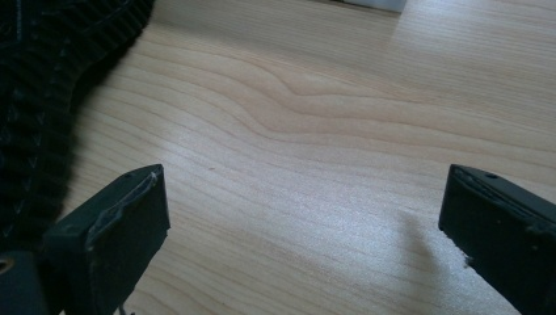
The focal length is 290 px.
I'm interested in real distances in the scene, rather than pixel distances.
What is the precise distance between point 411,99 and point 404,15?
0.06 metres

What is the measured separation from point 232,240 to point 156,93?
0.313ft

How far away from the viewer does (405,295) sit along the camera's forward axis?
100mm

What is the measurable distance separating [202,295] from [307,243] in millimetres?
45

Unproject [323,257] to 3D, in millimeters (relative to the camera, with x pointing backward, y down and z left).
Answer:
(-109, 39, -18)

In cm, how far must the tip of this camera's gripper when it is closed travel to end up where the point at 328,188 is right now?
1.8

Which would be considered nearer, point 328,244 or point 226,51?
point 328,244

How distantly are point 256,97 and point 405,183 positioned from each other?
0.08 metres

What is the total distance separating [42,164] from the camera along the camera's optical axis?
120 mm

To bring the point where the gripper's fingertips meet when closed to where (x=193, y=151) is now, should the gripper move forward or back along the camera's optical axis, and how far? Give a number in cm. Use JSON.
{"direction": "forward", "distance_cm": 2.6}

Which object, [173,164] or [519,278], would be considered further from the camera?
[173,164]

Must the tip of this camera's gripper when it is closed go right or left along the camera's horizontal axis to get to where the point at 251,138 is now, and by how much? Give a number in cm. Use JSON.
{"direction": "left", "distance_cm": 2.2}

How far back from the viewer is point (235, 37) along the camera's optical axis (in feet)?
0.57

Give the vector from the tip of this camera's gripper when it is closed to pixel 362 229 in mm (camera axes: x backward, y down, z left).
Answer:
(0, 22, -25)

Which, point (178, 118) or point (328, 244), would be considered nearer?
point (328, 244)

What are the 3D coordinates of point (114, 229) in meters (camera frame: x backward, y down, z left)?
(-0.060, 0.015, 0.035)

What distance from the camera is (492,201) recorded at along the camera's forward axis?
0.07 metres

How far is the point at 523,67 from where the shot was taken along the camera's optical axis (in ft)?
0.46

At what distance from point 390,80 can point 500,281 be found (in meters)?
0.10

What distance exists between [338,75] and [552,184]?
0.10m

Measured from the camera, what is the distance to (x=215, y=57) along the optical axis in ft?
0.55

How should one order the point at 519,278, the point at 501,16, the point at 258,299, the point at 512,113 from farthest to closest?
the point at 501,16 > the point at 512,113 > the point at 258,299 > the point at 519,278

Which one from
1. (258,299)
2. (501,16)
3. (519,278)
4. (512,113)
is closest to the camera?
(519,278)

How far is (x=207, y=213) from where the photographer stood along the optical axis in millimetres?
123

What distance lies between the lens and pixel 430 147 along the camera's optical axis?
0.412 feet

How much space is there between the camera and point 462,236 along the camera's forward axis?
0.08 meters

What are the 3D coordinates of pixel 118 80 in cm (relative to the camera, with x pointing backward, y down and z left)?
(-16.7, -4.5, 9.4)
